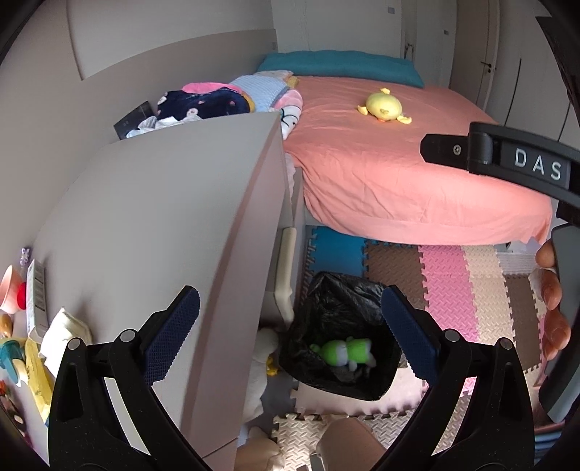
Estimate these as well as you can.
Please report the distance between the lens and the black bag at (336, 300). Give it in cm. -> 76 centimetres
What's farther from the viewpoint: the grey desk at (163, 224) or the surface at (253, 264)? -> the surface at (253, 264)
Could you check which is nearer to the camera, the surface at (363, 62) or the surface at (173, 167)? -> the surface at (173, 167)
Identify the one closer to the camera: the surface at (345, 59) or the surface at (470, 316). -> the surface at (470, 316)
Which object lies further away from the lens, the surface at (177, 239) or the surface at (336, 376)? -> the surface at (336, 376)
